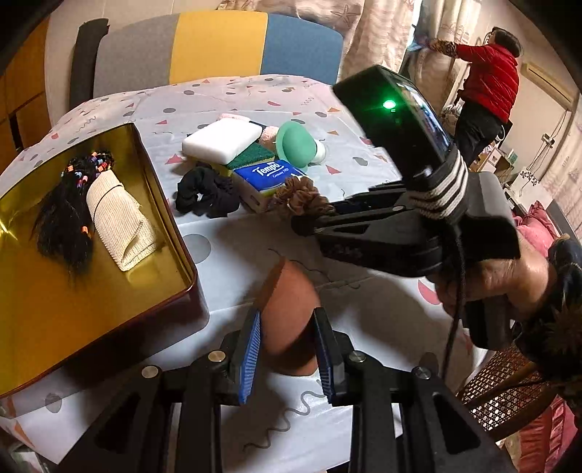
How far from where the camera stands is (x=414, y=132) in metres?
0.071

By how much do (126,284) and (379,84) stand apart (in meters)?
0.201

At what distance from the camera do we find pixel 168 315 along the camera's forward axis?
97 mm

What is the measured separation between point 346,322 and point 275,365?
2.86 inches

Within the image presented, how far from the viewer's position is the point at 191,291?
9.8 cm

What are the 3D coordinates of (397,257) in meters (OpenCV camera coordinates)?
(0.051, 0.001, 0.093)

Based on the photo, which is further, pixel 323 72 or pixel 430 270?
pixel 323 72

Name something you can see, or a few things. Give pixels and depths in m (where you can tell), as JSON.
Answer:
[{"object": "gold tin", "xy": [171, 218], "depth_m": 0.118}, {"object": "cream cloth roll", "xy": [120, 225], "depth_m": 0.131}, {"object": "scrunchie", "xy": [303, 198], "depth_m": 0.184}, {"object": "brown teardrop sponge", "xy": [289, 309], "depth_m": 0.113}, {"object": "wicker chair", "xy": [498, 396]}]

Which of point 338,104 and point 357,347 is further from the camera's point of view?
point 338,104

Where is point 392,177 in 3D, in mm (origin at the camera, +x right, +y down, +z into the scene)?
(191, -137, 354)

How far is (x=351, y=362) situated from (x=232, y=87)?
0.806 meters

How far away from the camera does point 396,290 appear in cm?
19.5

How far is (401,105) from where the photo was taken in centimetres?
6.7

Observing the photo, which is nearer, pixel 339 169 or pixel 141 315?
pixel 141 315

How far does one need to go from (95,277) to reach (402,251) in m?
0.216

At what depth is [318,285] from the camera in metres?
0.180

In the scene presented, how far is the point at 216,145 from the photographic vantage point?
0.195m

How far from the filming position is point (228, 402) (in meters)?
0.063
